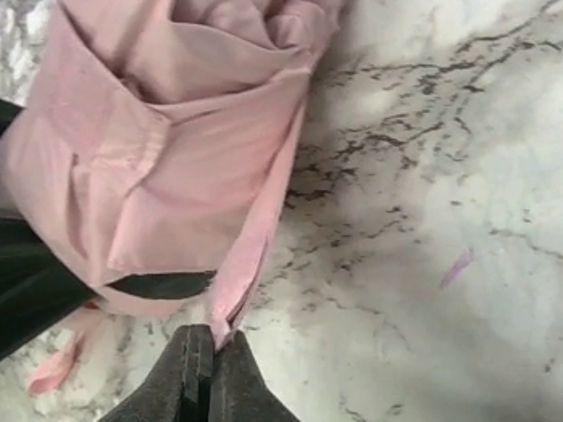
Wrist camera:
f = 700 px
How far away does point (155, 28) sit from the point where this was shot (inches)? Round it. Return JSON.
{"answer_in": 6}

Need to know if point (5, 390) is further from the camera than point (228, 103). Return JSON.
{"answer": true}

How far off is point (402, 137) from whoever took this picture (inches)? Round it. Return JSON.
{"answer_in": 6}

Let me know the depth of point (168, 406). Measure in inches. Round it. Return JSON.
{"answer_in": 4}

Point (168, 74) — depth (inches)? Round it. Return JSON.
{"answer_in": 6}

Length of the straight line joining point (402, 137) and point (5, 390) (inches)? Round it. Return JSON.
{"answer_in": 14}

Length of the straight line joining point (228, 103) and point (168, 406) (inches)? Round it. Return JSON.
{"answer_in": 3}

